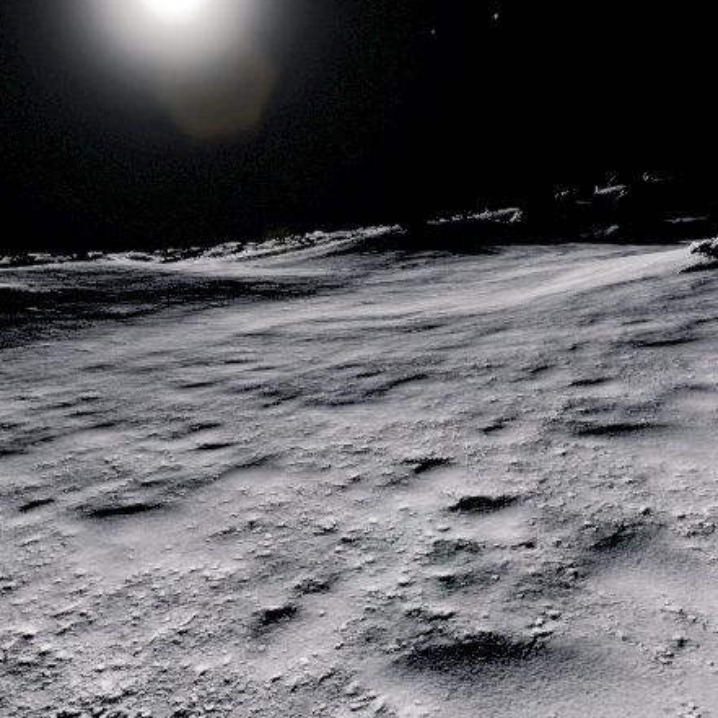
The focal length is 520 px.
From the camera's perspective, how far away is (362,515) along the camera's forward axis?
526 cm

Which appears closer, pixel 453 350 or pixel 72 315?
pixel 453 350

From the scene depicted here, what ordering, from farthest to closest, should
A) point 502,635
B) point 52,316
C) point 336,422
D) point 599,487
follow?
point 52,316
point 336,422
point 599,487
point 502,635

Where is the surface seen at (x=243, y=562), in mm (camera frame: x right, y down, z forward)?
(-1029, 1756, 4625)

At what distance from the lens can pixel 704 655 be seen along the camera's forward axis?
334 centimetres

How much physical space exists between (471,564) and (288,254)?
4746 cm

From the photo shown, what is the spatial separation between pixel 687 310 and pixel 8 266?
5031 cm

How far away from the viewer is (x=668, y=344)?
386 inches

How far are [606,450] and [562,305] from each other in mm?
9252

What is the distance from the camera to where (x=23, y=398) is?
11.4 m

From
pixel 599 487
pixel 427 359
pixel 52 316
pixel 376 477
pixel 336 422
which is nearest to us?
pixel 599 487

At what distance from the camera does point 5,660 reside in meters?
3.66

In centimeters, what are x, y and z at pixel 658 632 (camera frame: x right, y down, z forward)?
(179, 164, 353)

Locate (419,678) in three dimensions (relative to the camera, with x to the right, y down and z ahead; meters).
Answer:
(0.33, 1.86, 3.30)

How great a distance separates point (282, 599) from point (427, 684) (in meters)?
1.29

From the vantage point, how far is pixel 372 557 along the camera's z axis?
4547 mm

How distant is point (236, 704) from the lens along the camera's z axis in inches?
125

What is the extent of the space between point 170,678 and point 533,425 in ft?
17.1

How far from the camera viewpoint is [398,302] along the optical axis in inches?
803

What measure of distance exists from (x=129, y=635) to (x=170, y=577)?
27.3 inches

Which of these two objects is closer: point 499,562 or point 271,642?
point 271,642

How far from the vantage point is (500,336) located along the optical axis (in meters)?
12.6

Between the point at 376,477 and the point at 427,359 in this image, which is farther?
the point at 427,359
